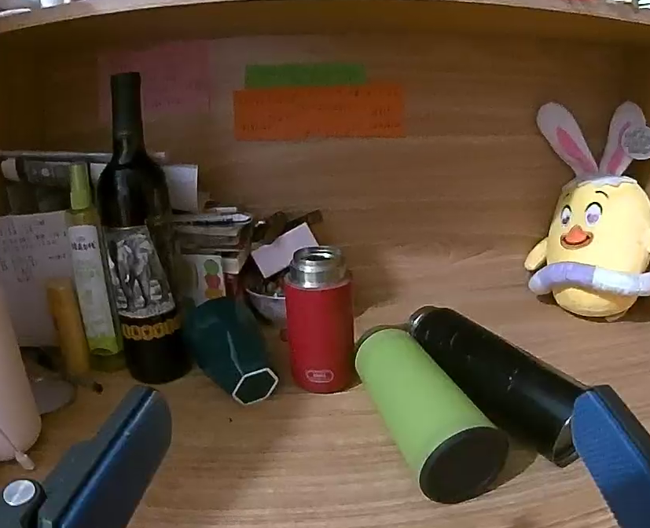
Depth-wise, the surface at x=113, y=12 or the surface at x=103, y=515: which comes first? The surface at x=103, y=515.
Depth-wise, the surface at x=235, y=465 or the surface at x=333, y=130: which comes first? The surface at x=235, y=465.
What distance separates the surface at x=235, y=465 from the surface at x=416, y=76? 477 millimetres.
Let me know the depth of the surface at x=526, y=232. 633 millimetres.
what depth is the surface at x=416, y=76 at 557 millimetres.
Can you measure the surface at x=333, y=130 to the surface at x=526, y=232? 302 millimetres.
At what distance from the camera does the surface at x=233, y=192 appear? 599 millimetres.
